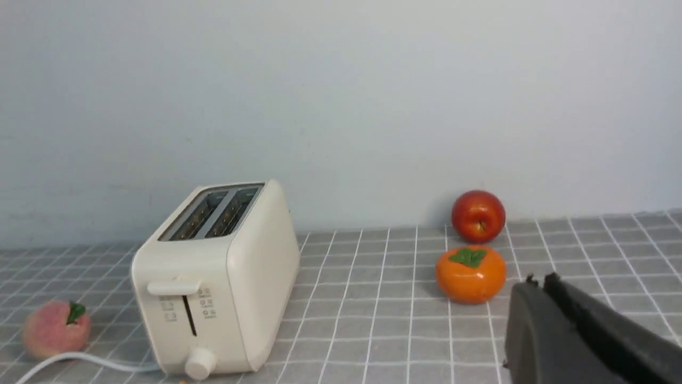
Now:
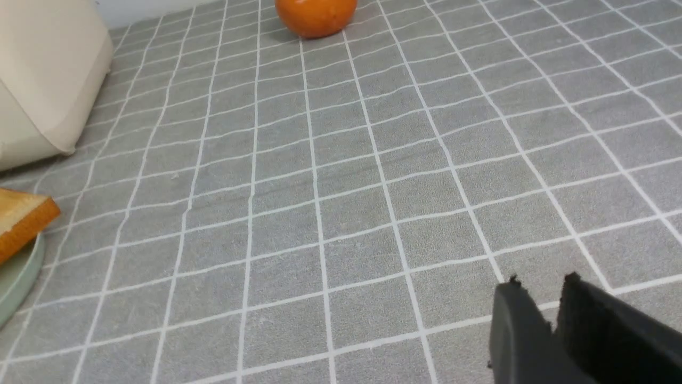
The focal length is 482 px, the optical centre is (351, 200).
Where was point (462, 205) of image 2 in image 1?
out of view
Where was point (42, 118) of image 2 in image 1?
[252, 348]
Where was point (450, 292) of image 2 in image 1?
out of view
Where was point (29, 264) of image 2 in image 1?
out of view
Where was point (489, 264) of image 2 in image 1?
out of view
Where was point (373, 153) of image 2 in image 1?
out of view
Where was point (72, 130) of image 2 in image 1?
[265, 354]
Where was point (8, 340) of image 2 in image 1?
out of view
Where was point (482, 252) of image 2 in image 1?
out of view
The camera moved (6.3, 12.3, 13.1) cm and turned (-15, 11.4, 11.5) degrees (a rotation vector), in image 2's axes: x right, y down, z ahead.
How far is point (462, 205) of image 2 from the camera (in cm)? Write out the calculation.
Same point in image 1: out of view, so can't triangulate
Depth by eye ≈ 30.8 cm
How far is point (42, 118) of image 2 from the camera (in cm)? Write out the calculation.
Same point in image 1: (252, 348)
Lens distortion: small
Corrected for the turn = (252, 348) rotated by (15, -11.4, -11.5) degrees = (174, 249)
Shift in x = 174 - 42 = 132 px
Pixels from centre = 174 - 351 = -177 px
Depth = (focal length · move right - pixels from centre · move ahead) / shift = (482 · 6.3 - (-177) · 13.1) / 132 = (3036.6 - (-2318.7)) / 132 = 5355.3 / 132 = 40.6 cm
